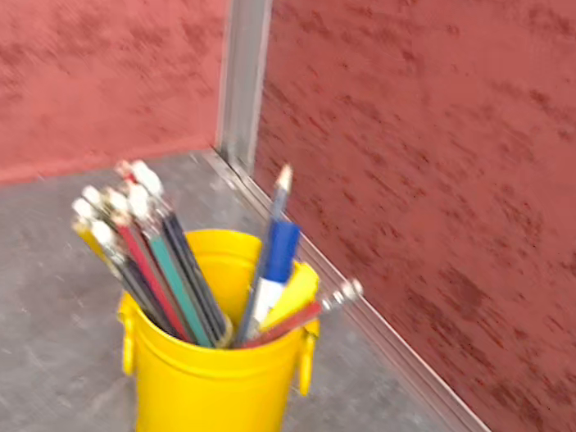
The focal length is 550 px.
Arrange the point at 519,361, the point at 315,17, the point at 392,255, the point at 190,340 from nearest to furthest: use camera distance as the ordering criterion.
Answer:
the point at 190,340 < the point at 519,361 < the point at 392,255 < the point at 315,17

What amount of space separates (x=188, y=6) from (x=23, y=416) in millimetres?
425

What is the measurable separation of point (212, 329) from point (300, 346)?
4.6 centimetres

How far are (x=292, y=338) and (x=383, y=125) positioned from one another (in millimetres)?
263

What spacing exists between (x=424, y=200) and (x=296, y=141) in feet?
0.582

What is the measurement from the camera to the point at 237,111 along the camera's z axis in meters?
0.659

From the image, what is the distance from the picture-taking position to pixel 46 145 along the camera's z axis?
0.567m

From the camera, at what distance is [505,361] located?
42.9 cm

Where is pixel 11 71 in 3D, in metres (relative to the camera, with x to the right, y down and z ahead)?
(-0.272, -0.133, 0.512)

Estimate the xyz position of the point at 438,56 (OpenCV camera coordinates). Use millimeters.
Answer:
(101, -104, 436)

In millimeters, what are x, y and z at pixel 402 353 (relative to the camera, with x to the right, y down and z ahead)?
(95, 113, 500)

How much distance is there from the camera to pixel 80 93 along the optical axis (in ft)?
1.854

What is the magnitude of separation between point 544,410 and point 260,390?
0.230 meters

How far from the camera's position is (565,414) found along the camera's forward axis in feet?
1.301

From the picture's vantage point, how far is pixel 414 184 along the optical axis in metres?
0.476

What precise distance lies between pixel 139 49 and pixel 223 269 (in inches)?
13.33

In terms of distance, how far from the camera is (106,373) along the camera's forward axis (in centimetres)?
36.5

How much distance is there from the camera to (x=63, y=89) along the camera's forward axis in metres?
0.552

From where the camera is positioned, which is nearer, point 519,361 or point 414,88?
point 519,361

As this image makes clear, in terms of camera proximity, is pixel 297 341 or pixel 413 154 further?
pixel 413 154

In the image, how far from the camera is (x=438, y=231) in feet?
1.513

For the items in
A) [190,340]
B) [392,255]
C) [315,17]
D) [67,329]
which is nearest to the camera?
[190,340]

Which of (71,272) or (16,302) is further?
(71,272)
